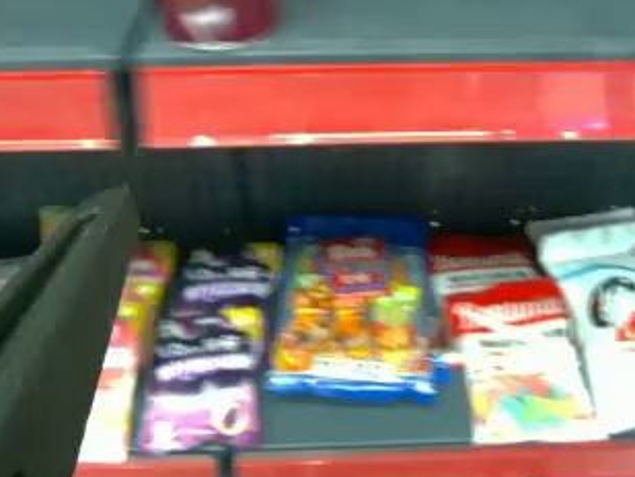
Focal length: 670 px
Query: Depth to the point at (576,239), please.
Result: Around 728 millimeters.
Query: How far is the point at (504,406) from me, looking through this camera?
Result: Around 642 millimeters.
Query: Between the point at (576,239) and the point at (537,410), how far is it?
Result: Around 201 millimeters.
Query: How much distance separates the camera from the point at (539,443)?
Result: Around 629 millimeters.
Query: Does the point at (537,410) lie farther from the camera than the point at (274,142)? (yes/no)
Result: Yes.
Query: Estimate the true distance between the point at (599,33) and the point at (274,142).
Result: Around 182 millimeters.
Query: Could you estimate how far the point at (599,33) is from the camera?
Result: Around 349 millimeters.
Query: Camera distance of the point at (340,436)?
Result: Around 637 millimeters.
